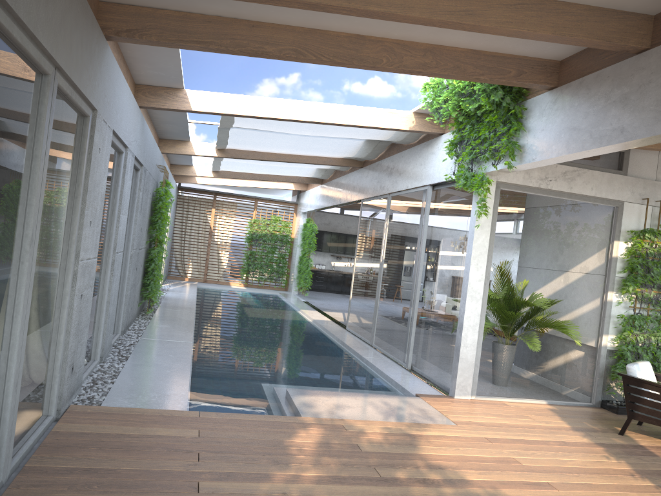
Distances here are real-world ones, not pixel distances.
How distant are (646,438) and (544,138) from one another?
11.1 feet

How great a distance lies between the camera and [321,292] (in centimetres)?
2145

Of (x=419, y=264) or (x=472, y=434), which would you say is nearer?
(x=472, y=434)

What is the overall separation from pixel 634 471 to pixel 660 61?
11.1 ft

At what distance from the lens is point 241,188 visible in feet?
64.2

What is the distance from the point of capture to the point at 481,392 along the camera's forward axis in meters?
6.98

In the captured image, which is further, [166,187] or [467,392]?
[166,187]

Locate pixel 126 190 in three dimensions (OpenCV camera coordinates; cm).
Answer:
(-244, -68, 685)

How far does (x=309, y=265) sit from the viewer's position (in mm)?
17808

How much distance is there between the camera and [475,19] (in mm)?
4084

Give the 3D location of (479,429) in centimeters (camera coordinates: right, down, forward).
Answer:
(148, 179, 567)

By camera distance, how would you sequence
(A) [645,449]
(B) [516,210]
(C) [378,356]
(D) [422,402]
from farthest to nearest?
(C) [378,356], (B) [516,210], (D) [422,402], (A) [645,449]

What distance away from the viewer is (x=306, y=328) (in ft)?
39.0

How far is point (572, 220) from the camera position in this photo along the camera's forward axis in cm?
720

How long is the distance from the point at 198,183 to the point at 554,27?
14887 mm

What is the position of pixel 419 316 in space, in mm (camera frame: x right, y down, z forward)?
(1310, 1015, 8448)

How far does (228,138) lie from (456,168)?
4530mm

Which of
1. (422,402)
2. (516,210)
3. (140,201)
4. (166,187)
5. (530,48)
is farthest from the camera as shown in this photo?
(166,187)

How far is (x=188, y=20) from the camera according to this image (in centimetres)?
478

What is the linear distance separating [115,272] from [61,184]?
2.84 meters

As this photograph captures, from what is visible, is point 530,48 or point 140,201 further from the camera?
point 140,201

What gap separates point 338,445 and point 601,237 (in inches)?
183

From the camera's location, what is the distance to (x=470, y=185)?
22.1ft
